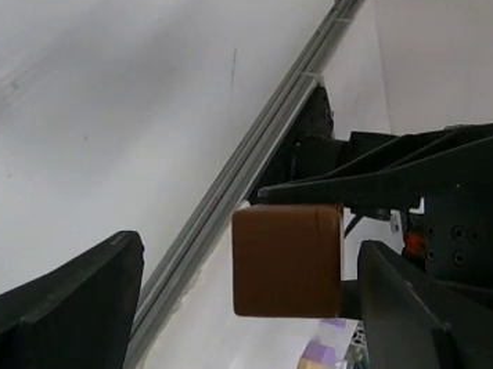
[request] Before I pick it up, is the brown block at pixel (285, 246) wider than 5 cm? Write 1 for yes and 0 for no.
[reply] 0
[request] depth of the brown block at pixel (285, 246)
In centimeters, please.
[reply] About 15.0 cm
